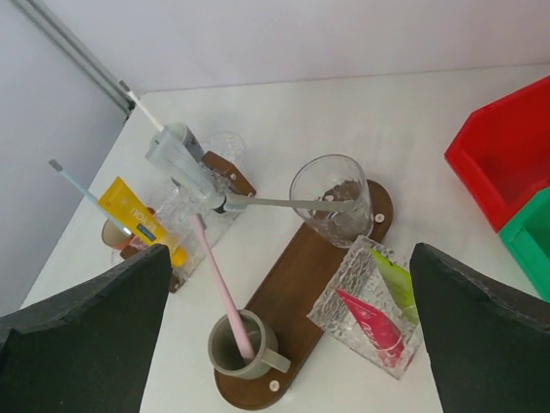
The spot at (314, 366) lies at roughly 466 millimetres from the camera.
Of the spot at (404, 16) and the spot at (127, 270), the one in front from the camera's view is the spot at (127, 270).
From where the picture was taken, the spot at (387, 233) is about 509 millimetres away.
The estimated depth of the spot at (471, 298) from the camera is 96 millimetres.
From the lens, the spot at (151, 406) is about 527 millimetres away.
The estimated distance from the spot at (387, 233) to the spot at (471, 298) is 423 millimetres.
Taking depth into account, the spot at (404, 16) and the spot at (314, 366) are 458 millimetres apart.
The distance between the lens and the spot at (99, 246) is 721 millimetres.
